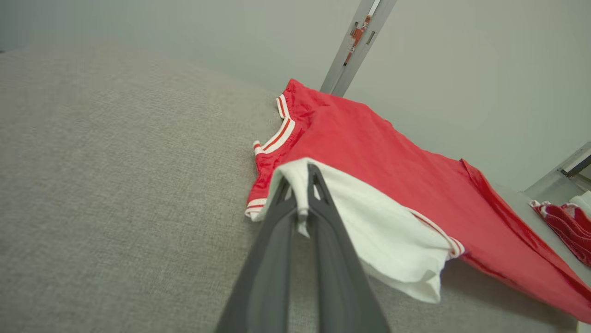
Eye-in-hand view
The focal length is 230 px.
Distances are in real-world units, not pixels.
Now find how far the spot at pixel (x=519, y=30) is from the spot at pixel (x=539, y=54). Roughly is fine. Answer in a sentence.
The direct distance between the spot at pixel (x=539, y=54) and the spot at pixel (x=519, y=30) works out to 4 inches.
Find the distance between the spot at pixel (x=183, y=267) and the spot at pixel (x=174, y=152). Roughly is fine. Answer in a sentence.
Taking depth into account, the spot at pixel (x=183, y=267) and the spot at pixel (x=174, y=152) are 4 inches apart.
Checking: how far is the spot at pixel (x=396, y=194) from the spot at pixel (x=153, y=188)? Roughly is fine. Answer in a sentence.
The spot at pixel (x=396, y=194) and the spot at pixel (x=153, y=188) sit about 10 inches from each other.
depth from camera for the spot at pixel (x=174, y=152)
Roughly is fine. Answer in a sentence.
The distance between the lens and the spot at pixel (x=174, y=152) is 8 inches.
What's the distance to the spot at pixel (x=153, y=188) from the camera position? Roughly is fine. Answer in a sentence.
From the viewpoint of this photo, the spot at pixel (x=153, y=188) is 7 inches away.
Relative to the camera, is the spot at pixel (x=516, y=188) farther off than the spot at pixel (x=539, y=54)?
yes
Where along the depth axis is the spot at pixel (x=183, y=267), counting from the camera? Roughly is fine. Answer in a sentence.
The camera depth at the spot at pixel (x=183, y=267) is 5 inches.
What distance is the spot at pixel (x=396, y=194) from the camera at? Roughly is fine. Answer in a sentence.
From the lens, the spot at pixel (x=396, y=194) is about 11 inches away.
